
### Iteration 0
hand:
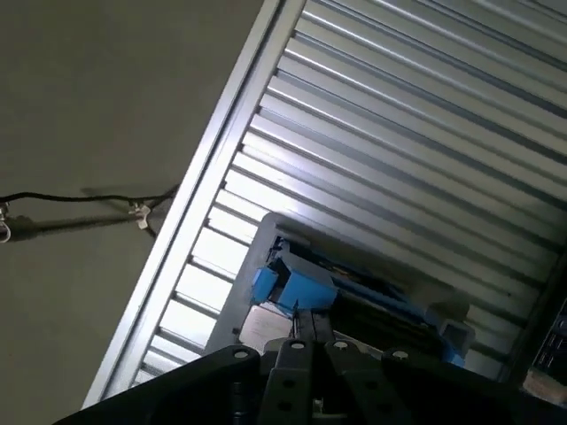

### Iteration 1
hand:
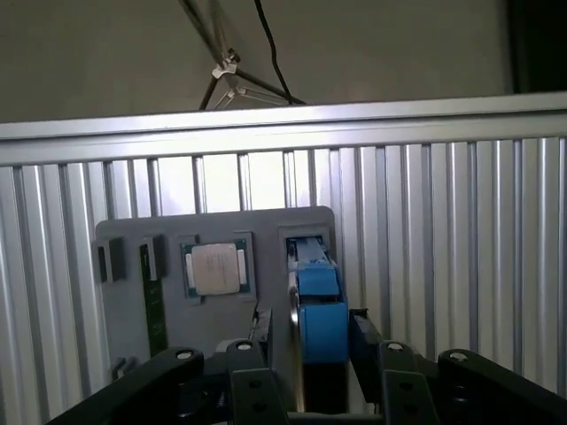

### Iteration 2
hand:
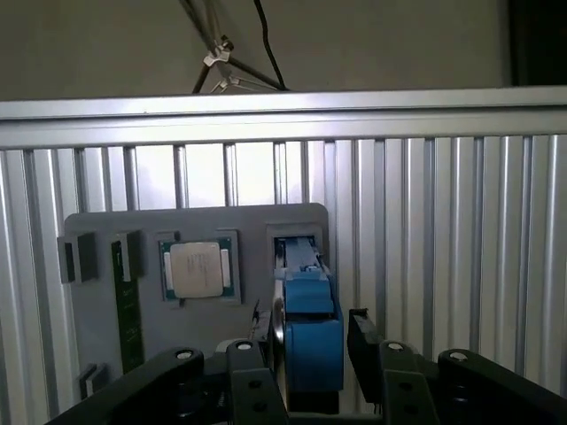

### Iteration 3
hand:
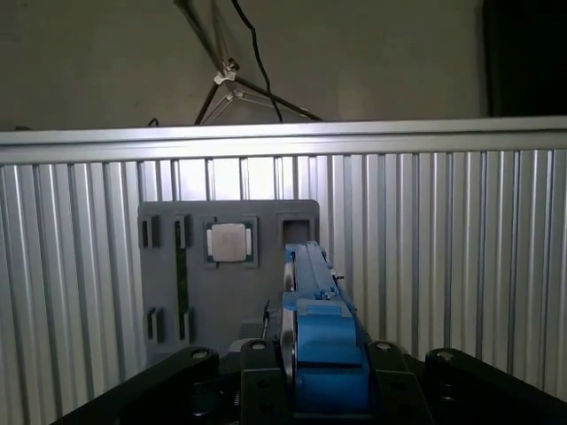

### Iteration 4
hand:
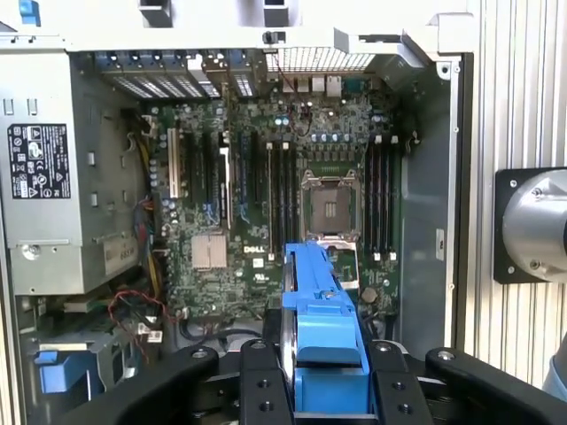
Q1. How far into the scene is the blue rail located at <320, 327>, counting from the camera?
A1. about 4.0 inches

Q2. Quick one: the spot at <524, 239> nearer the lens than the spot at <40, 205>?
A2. no

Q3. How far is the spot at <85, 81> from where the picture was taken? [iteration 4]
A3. about 12.4 inches

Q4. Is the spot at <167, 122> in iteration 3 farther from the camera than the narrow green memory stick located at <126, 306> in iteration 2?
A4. yes

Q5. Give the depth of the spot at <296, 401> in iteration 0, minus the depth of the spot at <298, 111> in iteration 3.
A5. -41.8 inches

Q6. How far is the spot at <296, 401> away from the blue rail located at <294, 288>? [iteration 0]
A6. about 3.7 inches

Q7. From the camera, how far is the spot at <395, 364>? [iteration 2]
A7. about 3.9 inches

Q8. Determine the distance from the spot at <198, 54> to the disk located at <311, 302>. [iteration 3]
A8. about 48.3 inches

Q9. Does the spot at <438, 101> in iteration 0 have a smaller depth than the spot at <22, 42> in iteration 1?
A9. yes

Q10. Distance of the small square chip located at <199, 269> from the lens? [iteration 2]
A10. about 10.3 inches

